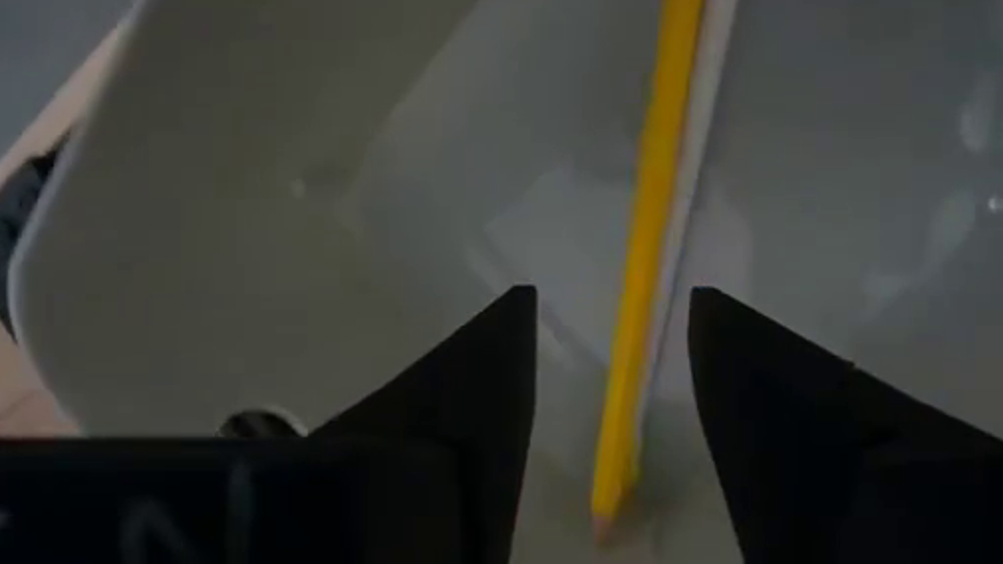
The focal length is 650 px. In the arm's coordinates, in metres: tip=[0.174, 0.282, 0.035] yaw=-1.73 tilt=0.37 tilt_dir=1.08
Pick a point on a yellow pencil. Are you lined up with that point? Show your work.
Yellow pencil: at (660, 189)
Going straight down, the gripper lands at: (678, 250)
Error right in the picture ≈ -0.003 m
Error up in the picture ≈ 0.015 m
Picture right, in the arm's axes = (cos(yaw), sin(yaw)) = (cos(-1.73), sin(-1.73)) = (-0.159, -0.987)
Picture up, in the arm's axes = (-sin(yaw), cos(yaw)) = (0.987, -0.159)
Move = error right × picture right + error up × picture up = -0.003 × (-0.159, -0.987) + 0.015 × (0.987, -0.159) = (0.015, 0.001) m
Target = tip + move = (0.174, 0.282) + (0.015, 0.001) = (0.189, 0.283) m
Distance to move = √(0.015² + 0.001²) = 0.015 m
Lined up (within 0.02 m)? 0.015 < 0.02, so yes
